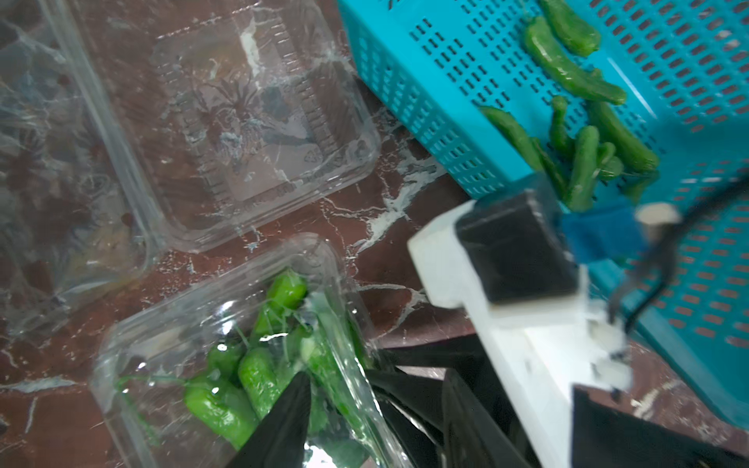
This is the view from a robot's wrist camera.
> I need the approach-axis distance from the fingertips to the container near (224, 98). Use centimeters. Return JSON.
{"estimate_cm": 16.3}
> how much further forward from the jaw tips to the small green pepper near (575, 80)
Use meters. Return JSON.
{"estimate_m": 0.204}
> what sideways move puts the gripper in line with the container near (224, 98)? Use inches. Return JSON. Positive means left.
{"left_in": 4.5}
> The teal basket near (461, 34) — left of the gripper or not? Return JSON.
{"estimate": false}
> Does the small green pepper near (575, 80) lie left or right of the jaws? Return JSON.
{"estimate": "right"}
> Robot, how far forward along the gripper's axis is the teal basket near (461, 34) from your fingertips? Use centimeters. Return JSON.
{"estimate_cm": 22.0}
